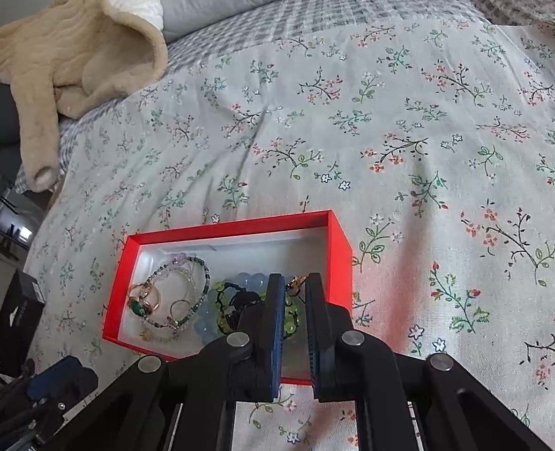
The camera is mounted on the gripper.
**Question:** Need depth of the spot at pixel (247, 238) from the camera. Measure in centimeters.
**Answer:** 18.9 cm

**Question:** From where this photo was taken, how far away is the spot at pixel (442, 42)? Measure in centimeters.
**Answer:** 25.2 cm

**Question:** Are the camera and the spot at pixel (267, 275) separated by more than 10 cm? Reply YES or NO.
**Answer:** YES

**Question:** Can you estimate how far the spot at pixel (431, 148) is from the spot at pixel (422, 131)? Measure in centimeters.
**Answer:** 2.8 cm

